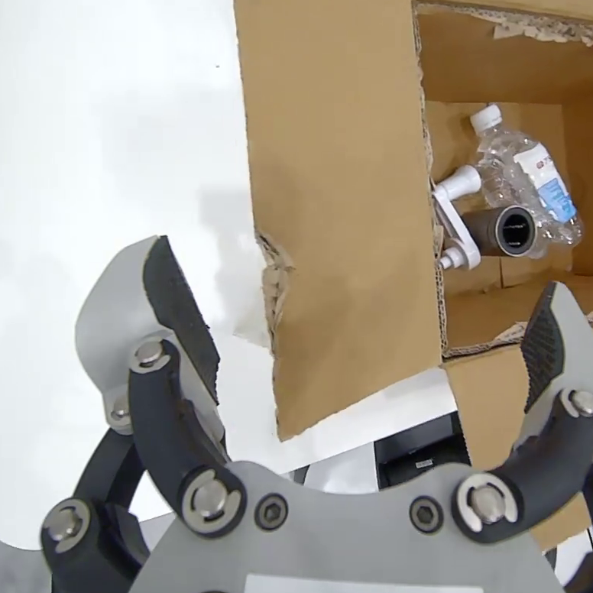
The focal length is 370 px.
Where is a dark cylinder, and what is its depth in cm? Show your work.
Position in the image: (502, 231)
Edge pixels: (472, 237), (536, 228)
Size in the image = √((536 - 472)² + (237 - 228)²) = 65 px
Real size ≈ 6.2 cm
Depth = focal length × real size / size in the image = 370 × 6.2 / 65 = 35.3 cm
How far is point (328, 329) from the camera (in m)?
0.174
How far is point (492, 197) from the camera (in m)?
0.409
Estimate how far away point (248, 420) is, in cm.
35.5
